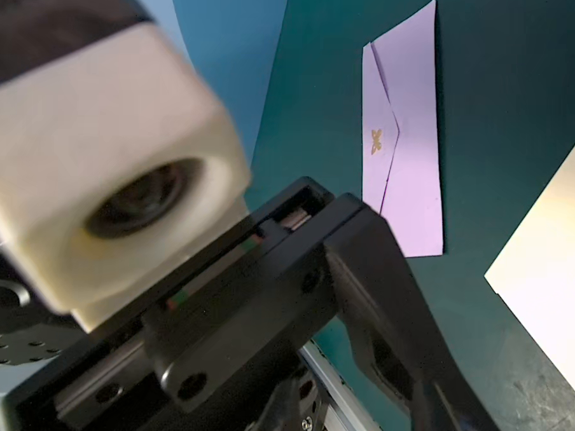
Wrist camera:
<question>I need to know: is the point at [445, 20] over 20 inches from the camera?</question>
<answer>No</answer>
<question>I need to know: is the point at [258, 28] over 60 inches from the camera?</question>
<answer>No</answer>
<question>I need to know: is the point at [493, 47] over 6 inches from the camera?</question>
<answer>Yes</answer>
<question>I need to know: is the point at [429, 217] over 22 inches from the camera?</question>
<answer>No</answer>
